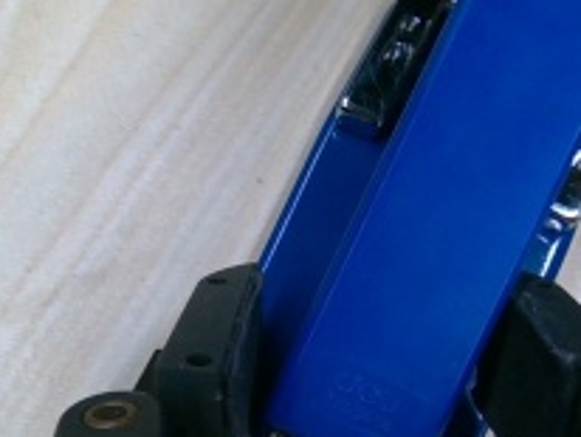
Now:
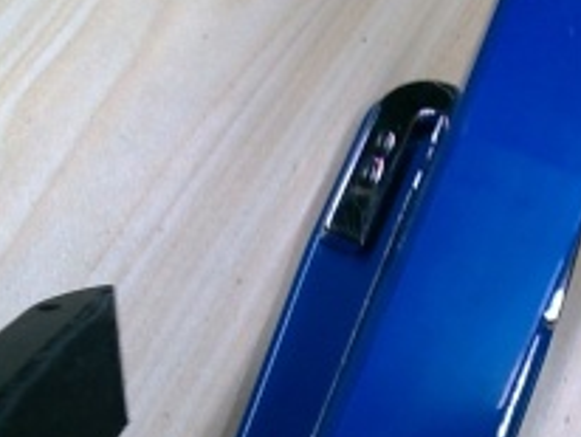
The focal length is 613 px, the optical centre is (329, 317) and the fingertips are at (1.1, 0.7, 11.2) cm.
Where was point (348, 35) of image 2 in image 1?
out of view
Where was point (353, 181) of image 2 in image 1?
[375, 64]
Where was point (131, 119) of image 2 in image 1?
[145, 17]
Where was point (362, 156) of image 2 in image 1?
[383, 41]
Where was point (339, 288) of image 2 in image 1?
[349, 176]
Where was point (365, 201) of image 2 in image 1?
[385, 81]
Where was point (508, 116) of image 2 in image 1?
out of view
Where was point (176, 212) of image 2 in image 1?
[193, 111]
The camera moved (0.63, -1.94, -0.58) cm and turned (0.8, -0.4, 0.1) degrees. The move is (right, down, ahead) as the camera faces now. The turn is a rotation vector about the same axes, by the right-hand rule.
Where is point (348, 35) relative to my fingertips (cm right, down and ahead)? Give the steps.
In image 1: out of view, so can't triangulate
Depth: about 16.2 cm
Right of the camera = (x - centre x) * depth / focal length = (348 - 329) * 16.2 / 613 = 0.5 cm
Down from the camera = (y - centre y) * depth / focal length = (35 - 317) * 16.2 / 613 = -7.5 cm
From the fingertips = (right, down, depth) - fingertips = (0.5, -7.5, 16.2) - (1.1, 0.7, 11.2) = (-0.6, -8.2, 5.0) cm
Is that point where the fingertips would close? no
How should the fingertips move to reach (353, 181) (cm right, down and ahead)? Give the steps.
In image 1: (375, 64)
Lens distortion: small
Without the rotation = (375, 64) rotated by (-0.8, 0.4, -0.1) degrees = (379, 74)
Disparity in y = 74 - 181 = -107 px
Pixels from centre = 74 - 317 = -243 px
Depth = (focal length * move down - pixels from centre * move ahead) / disparity = (613 * (-1.94) - (-243) * (-0.58)) / (-107) = (-1189.22 - 140.94) / (-107) = -1330.16 / (-107) = 12.4 cm
Right of the camera = (x - centre x) * depth / focal length = (353 - 329) * 12.4 / 613 = 0.5 cm
Down from the camera = (y - centre y) * depth / focal length = (181 - 317) * 12.4 / 613 = -2.8 cm
From the fingertips = (right, down, depth) - fingertips = (0.5, -2.8, 12.4) - (1.1, 0.7, 11.2) = (-0.6, -3.5, 1.2) cm
Is that point where the fingertips would close? no
